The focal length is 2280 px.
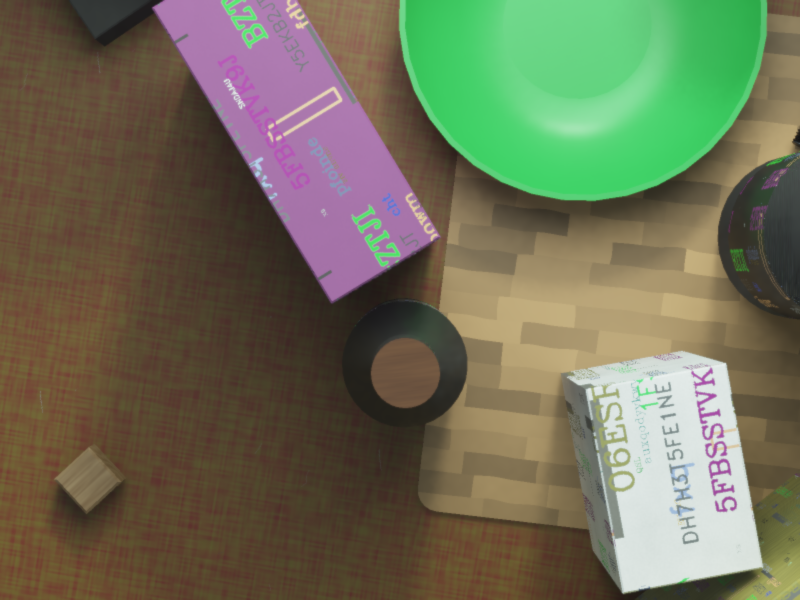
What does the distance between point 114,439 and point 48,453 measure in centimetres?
3.6

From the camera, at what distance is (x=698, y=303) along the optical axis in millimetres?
1223

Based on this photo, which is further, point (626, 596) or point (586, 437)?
point (626, 596)

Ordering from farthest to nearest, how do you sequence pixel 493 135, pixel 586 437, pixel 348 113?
pixel 493 135 → pixel 586 437 → pixel 348 113

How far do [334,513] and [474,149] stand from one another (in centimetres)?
21.1

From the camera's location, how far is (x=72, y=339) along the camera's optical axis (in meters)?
1.226

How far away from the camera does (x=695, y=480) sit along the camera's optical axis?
1.059m

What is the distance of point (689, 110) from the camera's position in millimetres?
1202

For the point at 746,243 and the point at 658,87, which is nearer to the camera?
the point at 746,243

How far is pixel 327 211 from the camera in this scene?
3.321 feet

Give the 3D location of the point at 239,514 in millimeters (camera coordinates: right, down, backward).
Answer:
(-86, 116, -1227)

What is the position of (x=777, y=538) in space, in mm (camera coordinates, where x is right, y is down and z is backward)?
(185, 117, -1114)

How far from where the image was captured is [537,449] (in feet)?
4.015

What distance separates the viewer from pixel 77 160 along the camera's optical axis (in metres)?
1.224

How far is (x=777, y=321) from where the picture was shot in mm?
1223

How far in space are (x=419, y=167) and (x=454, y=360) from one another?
18.8 centimetres

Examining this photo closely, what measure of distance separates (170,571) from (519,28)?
34.7cm
